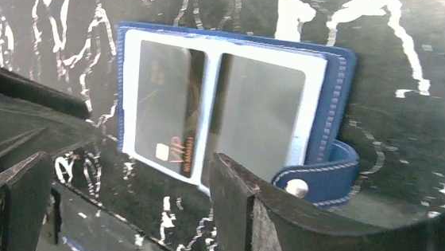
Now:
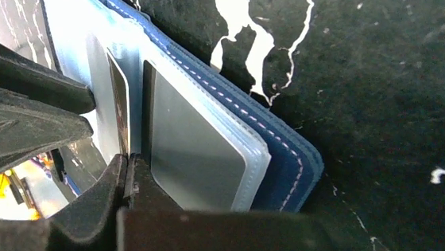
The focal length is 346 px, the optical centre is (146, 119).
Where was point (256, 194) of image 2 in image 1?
[311, 138]
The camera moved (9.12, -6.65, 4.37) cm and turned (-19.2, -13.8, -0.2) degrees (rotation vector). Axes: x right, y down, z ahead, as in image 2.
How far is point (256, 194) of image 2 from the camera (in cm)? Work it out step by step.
In image 1: (311, 138)
Lens distortion: small
Corrected for the turn = (311, 138) rotated by (19.2, 13.8, 0.2) degrees = (440, 13)
Parallax in x = 440 - 256 = 184 px
Pixels from centre = 440 - 146 = 294 px
Depth = (focal length · move right - pixels from centre · move ahead) / parallax = (346 · 9.12 - 294 · 4.37) / 184 = (3155.52 - 1284.78) / 184 = 1870.74 / 184 = 10.2 cm
